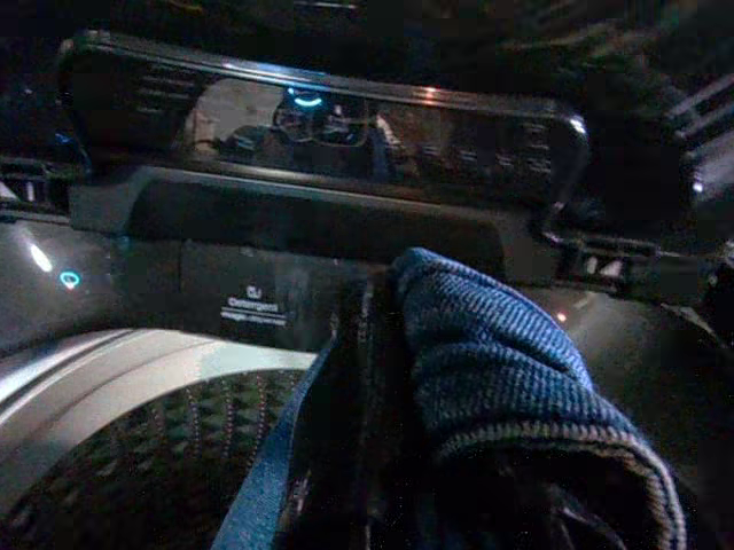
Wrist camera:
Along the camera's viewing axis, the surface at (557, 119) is 0.223 m out.
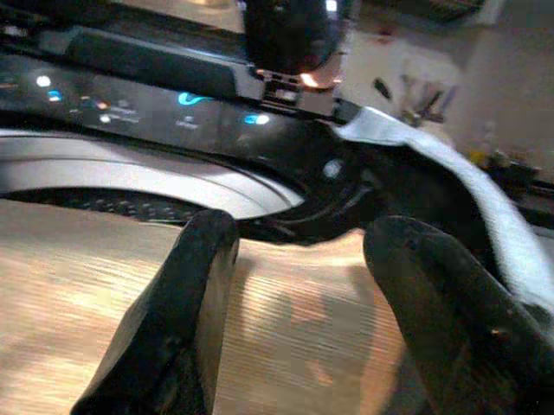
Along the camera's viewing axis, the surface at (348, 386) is 0.108 m out.
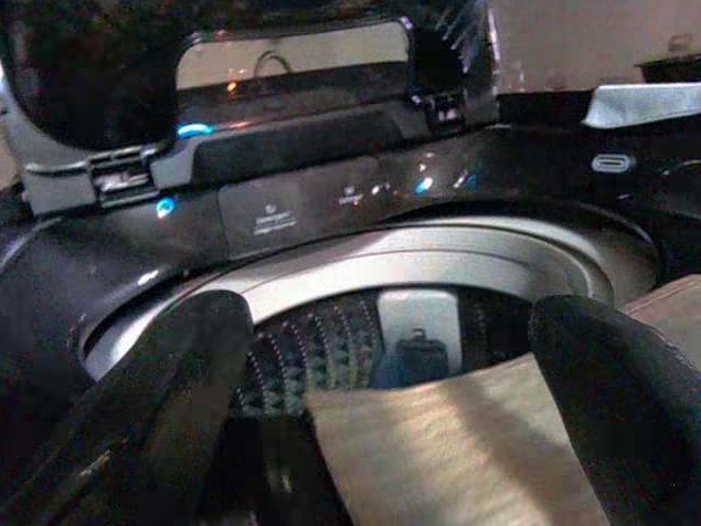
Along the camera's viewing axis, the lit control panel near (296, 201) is 0.478 m out.
